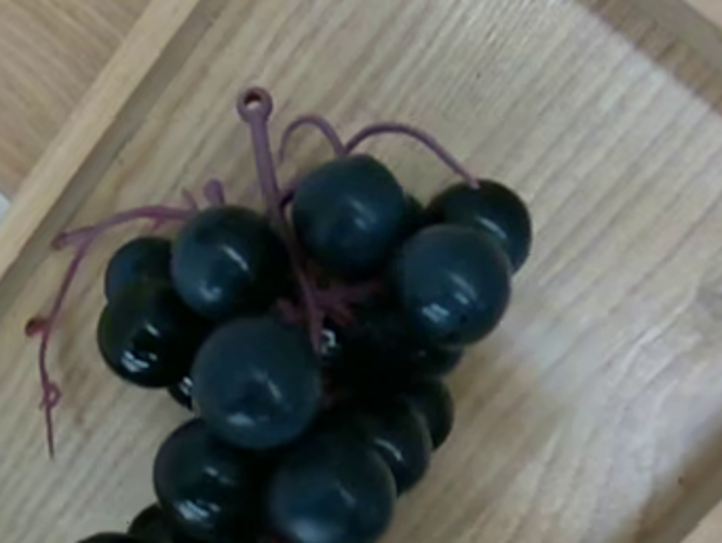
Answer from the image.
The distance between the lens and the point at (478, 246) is 136 mm.
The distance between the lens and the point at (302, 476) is 125 mm.
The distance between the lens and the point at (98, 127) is 168 mm.
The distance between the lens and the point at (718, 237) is 178 mm.
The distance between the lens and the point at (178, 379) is 151 mm.
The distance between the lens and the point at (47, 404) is 184 mm.
